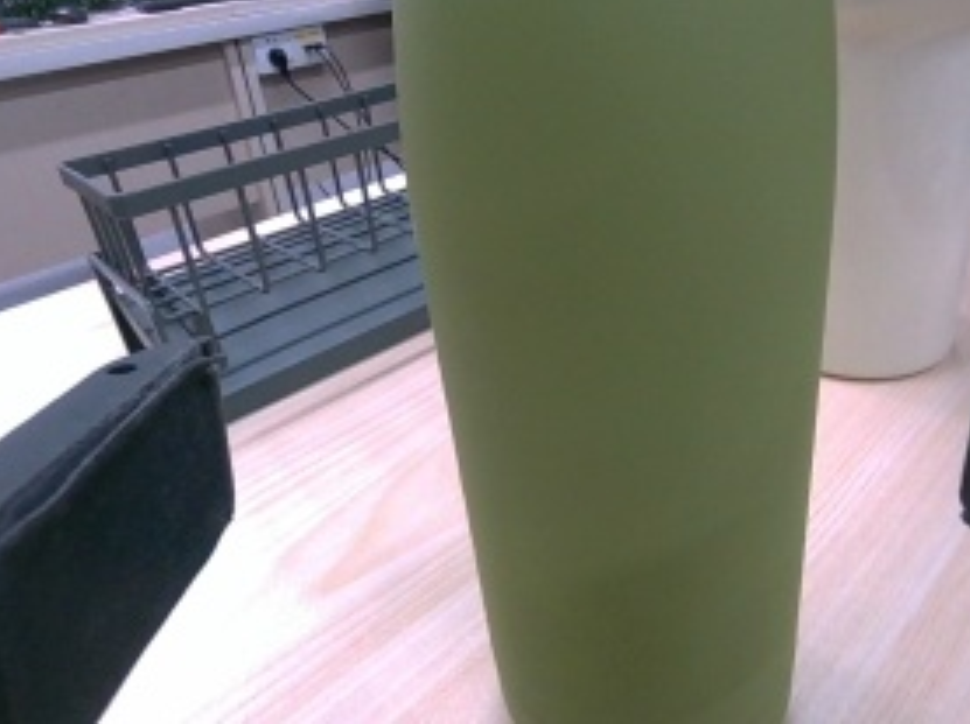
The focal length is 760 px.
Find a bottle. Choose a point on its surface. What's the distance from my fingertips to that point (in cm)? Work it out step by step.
Where the fingertips would meet: at (600, 355), depth ≈ 11.4 cm
Bottle: at (618, 288), depth ≈ 10.1 cm
Forward = object depth - fingertip depth = 10.1 - 11.4 = -1.3 cm
Right of the fingertips ≈ 0.1 cm
Down from the fingertips ≈ -1.0 cm
Straight-line distance = √(forward² + right² + down²) = √((-1.3)² + 0.1² + (-1.0)²) = 1.6 cm
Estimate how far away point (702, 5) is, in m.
0.088
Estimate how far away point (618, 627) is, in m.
0.131
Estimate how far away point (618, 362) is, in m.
0.106
